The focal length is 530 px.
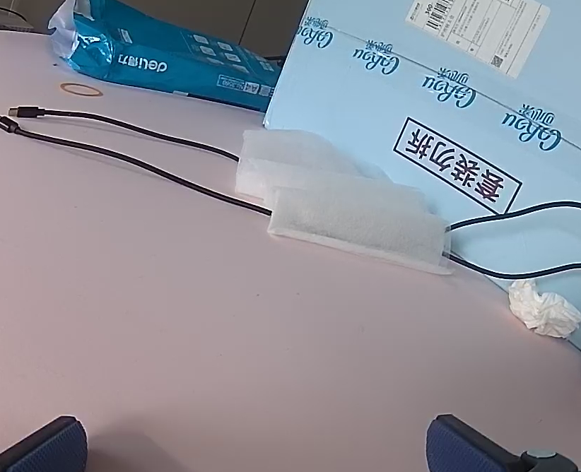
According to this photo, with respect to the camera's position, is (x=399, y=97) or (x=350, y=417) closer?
(x=350, y=417)

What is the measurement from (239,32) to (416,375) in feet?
6.86

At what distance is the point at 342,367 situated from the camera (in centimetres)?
22.0

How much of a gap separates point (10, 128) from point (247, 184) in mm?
166

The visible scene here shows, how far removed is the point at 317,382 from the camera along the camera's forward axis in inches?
8.03

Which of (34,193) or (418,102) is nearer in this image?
(34,193)

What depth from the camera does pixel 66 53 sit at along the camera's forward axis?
522 millimetres

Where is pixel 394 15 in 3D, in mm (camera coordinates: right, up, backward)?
(97, 204, -452)

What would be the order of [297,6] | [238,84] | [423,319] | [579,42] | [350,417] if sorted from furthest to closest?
[297,6] → [238,84] → [579,42] → [423,319] → [350,417]

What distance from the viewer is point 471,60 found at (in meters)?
0.41

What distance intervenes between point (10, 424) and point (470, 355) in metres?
0.23

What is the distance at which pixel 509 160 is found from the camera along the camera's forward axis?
39.4 centimetres

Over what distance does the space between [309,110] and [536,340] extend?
0.31 meters

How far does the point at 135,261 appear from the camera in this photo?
0.768 ft

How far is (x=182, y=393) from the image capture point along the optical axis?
170mm

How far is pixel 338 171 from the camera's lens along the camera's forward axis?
0.40m

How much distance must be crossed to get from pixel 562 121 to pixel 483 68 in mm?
81

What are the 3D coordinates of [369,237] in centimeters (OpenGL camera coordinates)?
(5.1, 0.0, -34.2)

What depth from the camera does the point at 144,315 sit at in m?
0.20

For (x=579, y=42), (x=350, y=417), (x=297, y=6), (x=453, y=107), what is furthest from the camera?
(x=297, y=6)

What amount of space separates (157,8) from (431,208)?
1659 millimetres

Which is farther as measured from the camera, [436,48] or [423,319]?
[436,48]

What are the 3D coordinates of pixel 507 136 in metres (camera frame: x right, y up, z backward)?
(0.173, 0.083, -0.394)
